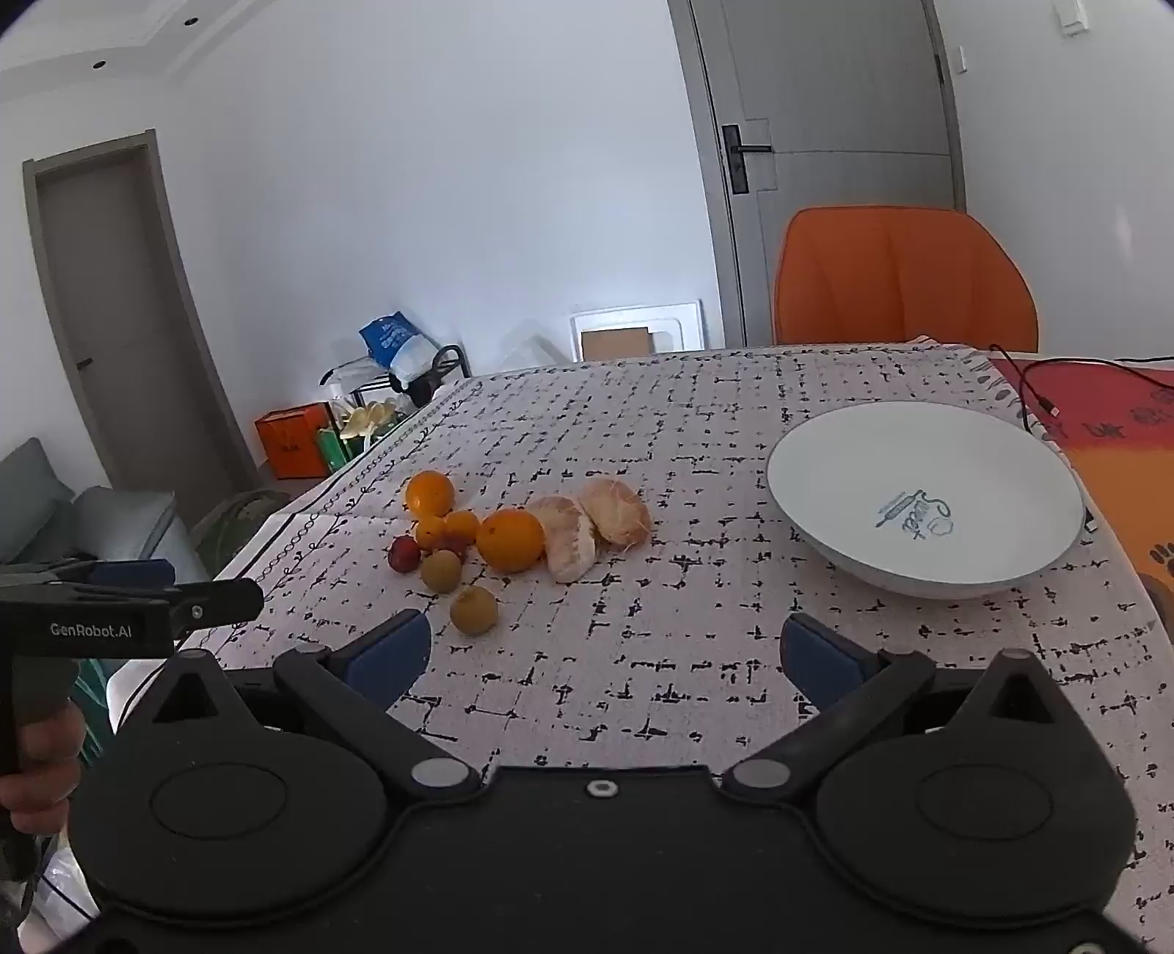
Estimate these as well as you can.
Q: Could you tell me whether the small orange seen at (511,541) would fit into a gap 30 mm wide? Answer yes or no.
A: No
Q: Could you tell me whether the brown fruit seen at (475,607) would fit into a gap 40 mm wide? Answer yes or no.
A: Yes
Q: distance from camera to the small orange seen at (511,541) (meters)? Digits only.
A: 0.333
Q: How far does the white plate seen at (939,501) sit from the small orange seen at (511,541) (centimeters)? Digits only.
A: 27.9
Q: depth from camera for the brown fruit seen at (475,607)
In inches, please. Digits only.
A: 11.6
